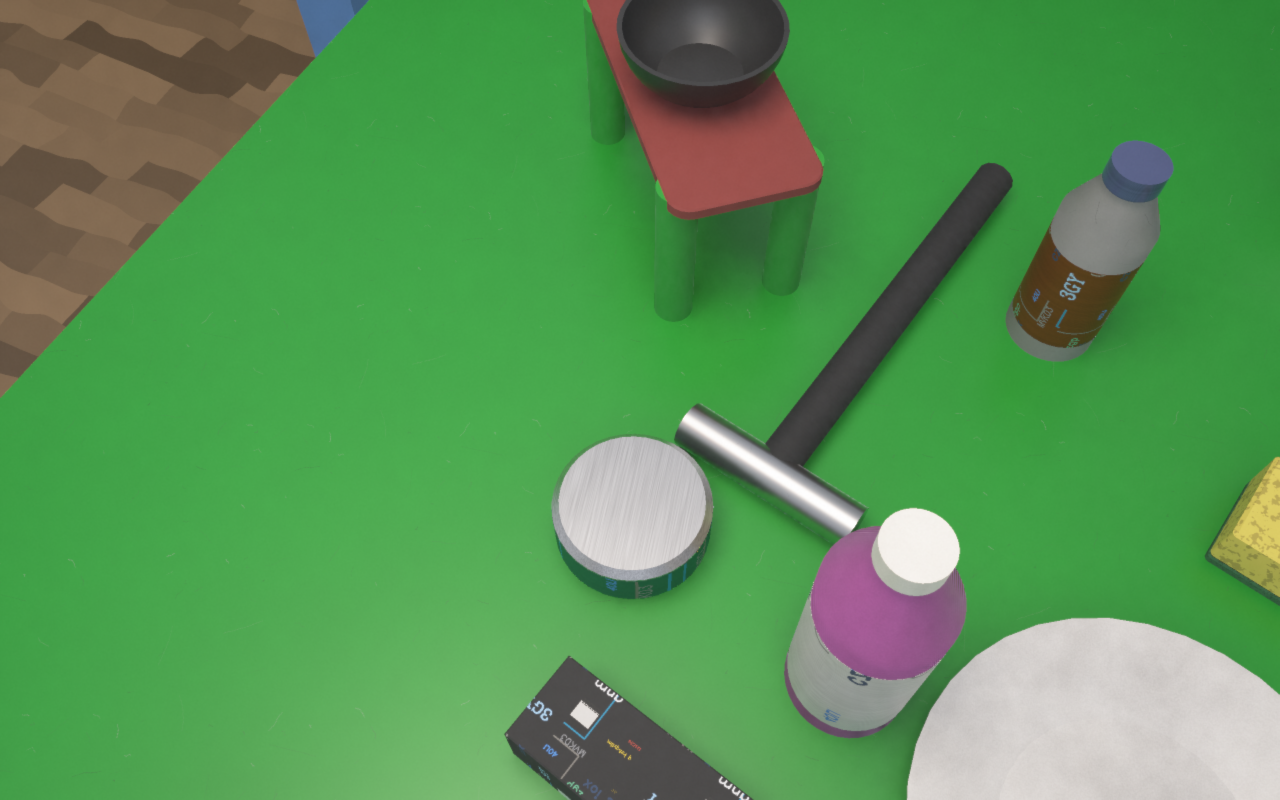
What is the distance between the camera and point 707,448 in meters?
0.578

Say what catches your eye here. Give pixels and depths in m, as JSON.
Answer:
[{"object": "bottle", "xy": [1090, 254], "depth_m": 0.551}, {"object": "bowl", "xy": [702, 47], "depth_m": 0.611}]

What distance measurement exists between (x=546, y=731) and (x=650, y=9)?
15.62 inches

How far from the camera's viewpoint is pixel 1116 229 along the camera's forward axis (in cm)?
53.9

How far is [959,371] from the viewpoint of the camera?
24.73 inches

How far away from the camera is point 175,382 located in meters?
0.627

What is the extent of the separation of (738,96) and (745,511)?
0.226 m

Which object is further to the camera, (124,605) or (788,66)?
(788,66)

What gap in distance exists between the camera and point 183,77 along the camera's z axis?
201.5 cm

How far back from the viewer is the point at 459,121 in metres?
0.738

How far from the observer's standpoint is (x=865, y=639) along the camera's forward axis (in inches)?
16.32

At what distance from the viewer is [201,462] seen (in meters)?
0.599

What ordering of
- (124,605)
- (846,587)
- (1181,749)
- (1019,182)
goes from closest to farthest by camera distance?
1. (846,587)
2. (1181,749)
3. (124,605)
4. (1019,182)

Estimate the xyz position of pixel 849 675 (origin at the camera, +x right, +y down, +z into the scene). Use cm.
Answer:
(8.8, 11.6, 44.0)

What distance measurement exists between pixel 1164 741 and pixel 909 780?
0.134m

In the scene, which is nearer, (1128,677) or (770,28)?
(1128,677)

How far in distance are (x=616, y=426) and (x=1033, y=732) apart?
0.272 metres

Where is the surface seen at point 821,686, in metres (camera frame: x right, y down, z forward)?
(0.082, 0.129, 0.473)
